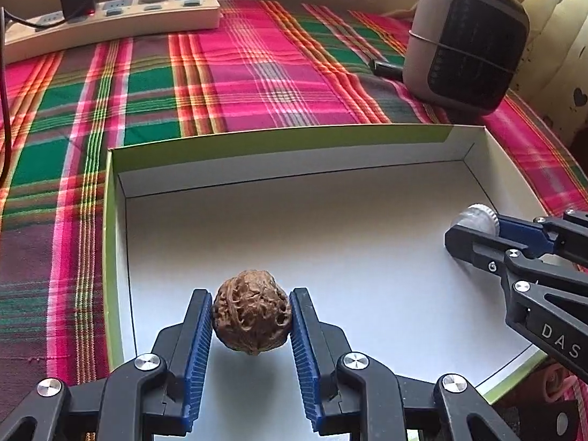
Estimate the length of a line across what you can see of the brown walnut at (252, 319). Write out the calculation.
True size ~ 3.1 cm
Edges: (252, 270), (252, 355)
Size in the image = 355 - 270 = 85 px
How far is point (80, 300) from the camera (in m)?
0.13
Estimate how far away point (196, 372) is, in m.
0.08
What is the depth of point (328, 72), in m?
0.27
